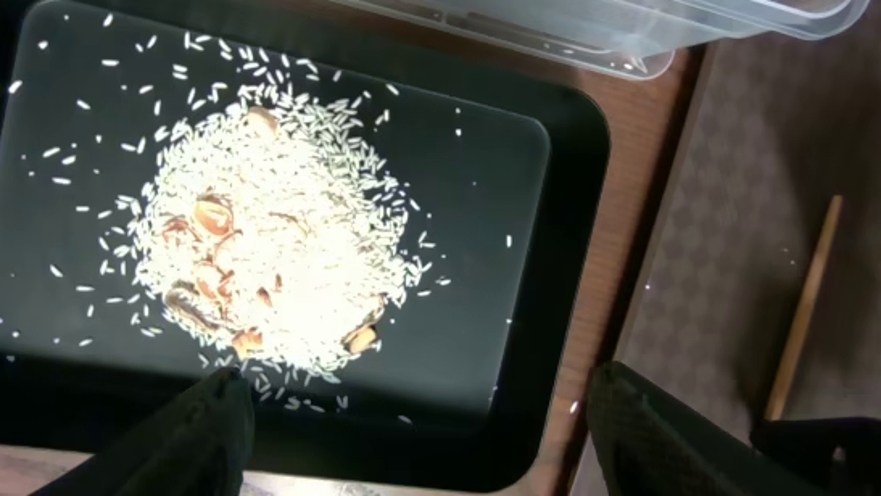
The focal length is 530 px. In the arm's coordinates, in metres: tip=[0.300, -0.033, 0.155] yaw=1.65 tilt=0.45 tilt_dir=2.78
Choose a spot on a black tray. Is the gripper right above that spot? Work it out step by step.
Black tray: pixel (47, 401)
Going straight down, the gripper lands at: (345, 259)
Gap right in the picture: about -0.131 m
Gap up in the picture: about -0.062 m
Picture right, in the arm's axes = (cos(yaw), sin(yaw)) = (cos(1.65), sin(1.65)) = (-0.079, 0.997)
Picture up, in the arm's axes = (-sin(yaw), cos(yaw)) = (-0.997, -0.079)
Move = gap right * picture right + gap up * picture up = -0.131 * (-0.079, 0.997) + (-0.062) * (-0.997, -0.079) = (0.072, -0.126) m
Target = tip + move = (0.300, -0.033) + (0.072, -0.126) = (0.372, -0.159) m
Distance to move = sqrt(0.072^2 + (-0.126)^2) = 0.145 m
Lined up (within 0.02 m)? 0.145 >= 0.02, so no
